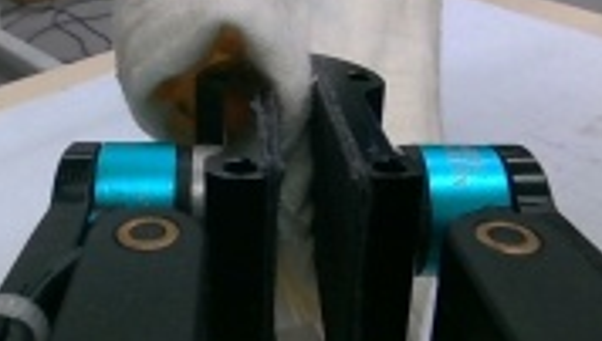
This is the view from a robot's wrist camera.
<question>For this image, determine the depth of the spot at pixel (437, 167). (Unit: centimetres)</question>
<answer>9cm.</answer>
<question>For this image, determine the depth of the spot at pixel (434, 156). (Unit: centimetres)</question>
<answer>9cm.</answer>
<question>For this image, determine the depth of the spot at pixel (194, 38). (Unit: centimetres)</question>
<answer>12cm.</answer>
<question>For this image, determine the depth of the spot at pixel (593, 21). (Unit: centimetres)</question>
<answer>69cm.</answer>
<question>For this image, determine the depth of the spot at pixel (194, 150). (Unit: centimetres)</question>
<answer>9cm.</answer>
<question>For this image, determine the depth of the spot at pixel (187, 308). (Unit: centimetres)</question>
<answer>6cm.</answer>
